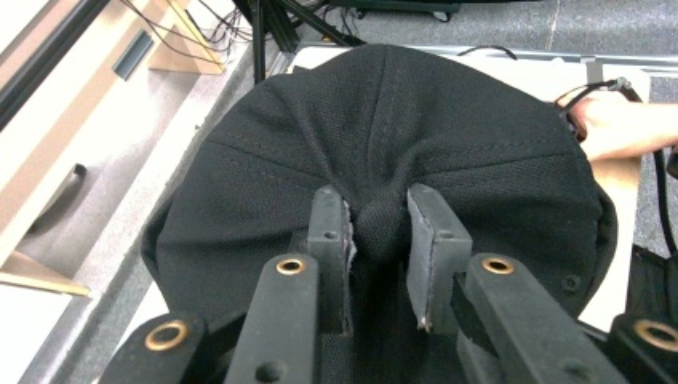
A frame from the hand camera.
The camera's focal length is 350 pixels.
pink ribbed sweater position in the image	No pink ribbed sweater visible
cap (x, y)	[384, 127]
